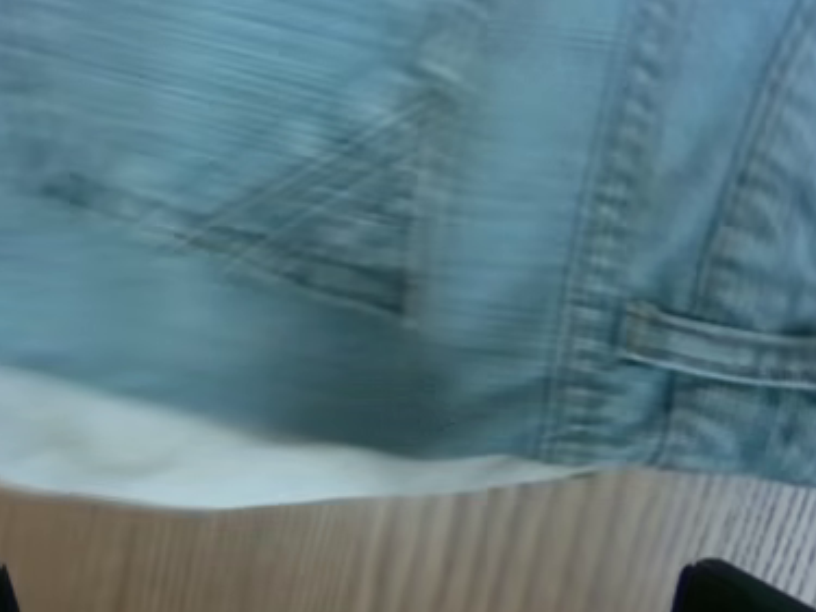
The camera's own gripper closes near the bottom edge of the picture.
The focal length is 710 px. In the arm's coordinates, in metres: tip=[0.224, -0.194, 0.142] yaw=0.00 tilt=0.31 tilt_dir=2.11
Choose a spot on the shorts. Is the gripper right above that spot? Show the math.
Shorts: pixel (303, 144)
Where the gripper would land: (399, 424)
Offset right in the picture ≈ -0.022 m
Offset up in the picture ≈ 0.067 m
Picture right, in the arm's axes = (cos(yaw), sin(yaw)) = (cos(0.00), sin(0.00)) = (1.000, 0.000)
Picture up, in the arm's axes = (-sin(yaw), cos(yaw)) = (0.000, 1.000)
Move = offset right × picture right + offset up × picture up = -0.022 × (1.000, 0.000) + 0.067 × (0.000, 1.000) = (-0.022, 0.067) m
New position = tip + move = (0.224, -0.194) + (-0.022, 0.067) = (0.202, -0.127) m
Distance to move = √((-0.022)² + 0.067²) = 0.071 m
Lined up (within 0.02 m)? 0.071 ≥ 0.02, so no
